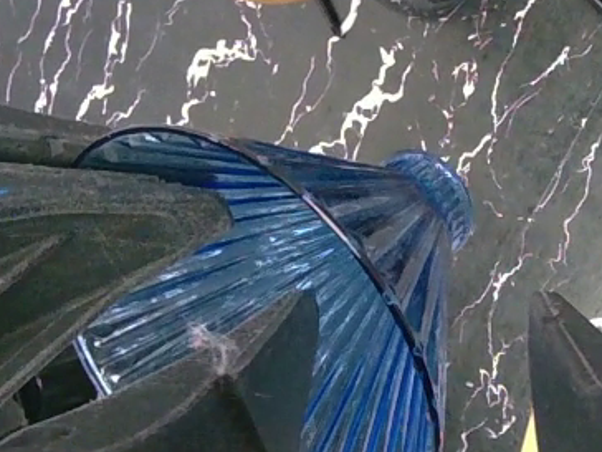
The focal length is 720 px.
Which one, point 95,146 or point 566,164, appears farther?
point 566,164

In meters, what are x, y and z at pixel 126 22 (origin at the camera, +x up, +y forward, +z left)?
(0.150, 0.563, 0.124)

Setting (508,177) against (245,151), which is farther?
(508,177)

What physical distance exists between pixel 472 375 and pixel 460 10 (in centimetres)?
20.5

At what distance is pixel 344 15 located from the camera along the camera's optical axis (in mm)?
439

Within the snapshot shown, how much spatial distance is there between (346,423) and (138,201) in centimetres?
6.4

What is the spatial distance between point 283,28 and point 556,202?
0.213 metres

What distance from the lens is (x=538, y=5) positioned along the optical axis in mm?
360

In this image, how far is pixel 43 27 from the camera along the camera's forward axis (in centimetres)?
62.6

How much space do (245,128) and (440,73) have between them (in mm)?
150

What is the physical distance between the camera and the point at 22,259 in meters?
0.142

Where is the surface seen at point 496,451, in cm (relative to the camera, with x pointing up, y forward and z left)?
(-12.8, 39.3, -11.0)

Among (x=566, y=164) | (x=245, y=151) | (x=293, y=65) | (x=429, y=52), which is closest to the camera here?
(x=245, y=151)

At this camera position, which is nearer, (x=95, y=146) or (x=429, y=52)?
(x=95, y=146)

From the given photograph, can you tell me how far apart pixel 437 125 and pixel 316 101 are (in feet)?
0.288

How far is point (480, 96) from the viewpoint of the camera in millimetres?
385

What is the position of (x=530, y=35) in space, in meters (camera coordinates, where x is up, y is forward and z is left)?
(0.101, 0.364, -0.121)

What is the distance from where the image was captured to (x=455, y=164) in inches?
15.65

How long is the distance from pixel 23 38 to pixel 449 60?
396mm

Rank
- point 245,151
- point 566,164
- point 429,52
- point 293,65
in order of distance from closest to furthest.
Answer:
point 245,151, point 566,164, point 429,52, point 293,65

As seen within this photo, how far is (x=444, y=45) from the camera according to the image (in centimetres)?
39.7

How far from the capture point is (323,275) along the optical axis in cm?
17.9

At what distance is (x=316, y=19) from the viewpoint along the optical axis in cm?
45.3
